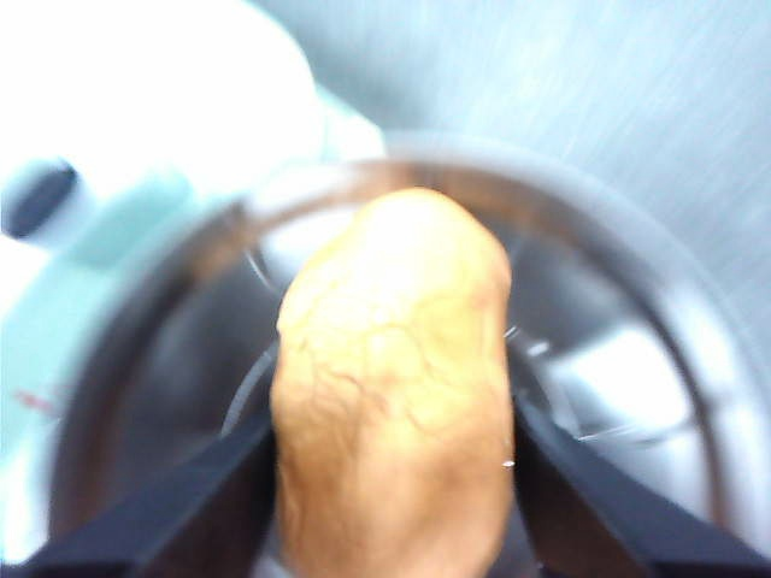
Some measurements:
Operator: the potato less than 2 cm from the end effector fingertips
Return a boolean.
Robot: False
